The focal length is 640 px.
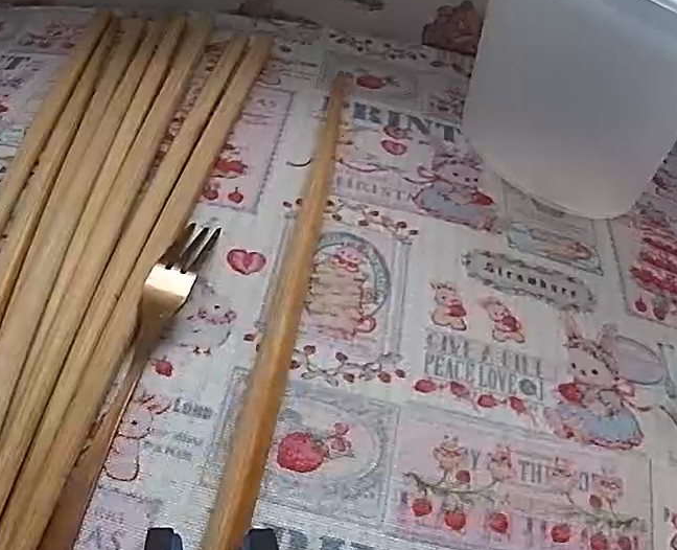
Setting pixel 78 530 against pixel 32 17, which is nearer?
pixel 78 530

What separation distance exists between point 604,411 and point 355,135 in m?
0.126

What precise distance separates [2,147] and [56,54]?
0.216ft

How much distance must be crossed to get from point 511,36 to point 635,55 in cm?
4.3

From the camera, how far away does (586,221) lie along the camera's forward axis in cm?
22.4

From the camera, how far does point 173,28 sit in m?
0.252

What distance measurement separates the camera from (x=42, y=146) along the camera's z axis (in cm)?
19.5

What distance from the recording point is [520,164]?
8.71 inches

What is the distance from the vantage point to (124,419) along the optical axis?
13.9 centimetres

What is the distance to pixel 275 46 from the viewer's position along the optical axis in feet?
0.868

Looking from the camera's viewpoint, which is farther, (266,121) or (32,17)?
(32,17)

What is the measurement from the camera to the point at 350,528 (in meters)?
0.132

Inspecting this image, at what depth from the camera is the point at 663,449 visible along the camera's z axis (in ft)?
0.537

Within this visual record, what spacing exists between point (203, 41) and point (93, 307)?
0.141 m

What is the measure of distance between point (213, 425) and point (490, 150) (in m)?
0.146

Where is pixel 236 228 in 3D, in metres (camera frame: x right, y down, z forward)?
(-0.029, -0.014, 0.187)

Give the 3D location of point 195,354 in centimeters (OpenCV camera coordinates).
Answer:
(-3.5, 2.0, 15.5)

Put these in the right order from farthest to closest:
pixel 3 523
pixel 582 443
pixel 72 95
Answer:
pixel 72 95 → pixel 582 443 → pixel 3 523

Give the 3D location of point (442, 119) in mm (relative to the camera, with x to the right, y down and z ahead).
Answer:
(42, -61, 247)

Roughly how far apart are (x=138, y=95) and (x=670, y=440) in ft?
0.685

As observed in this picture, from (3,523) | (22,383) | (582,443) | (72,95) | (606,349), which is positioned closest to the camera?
(3,523)

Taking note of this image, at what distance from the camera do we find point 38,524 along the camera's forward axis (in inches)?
4.48

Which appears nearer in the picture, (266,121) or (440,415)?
(440,415)
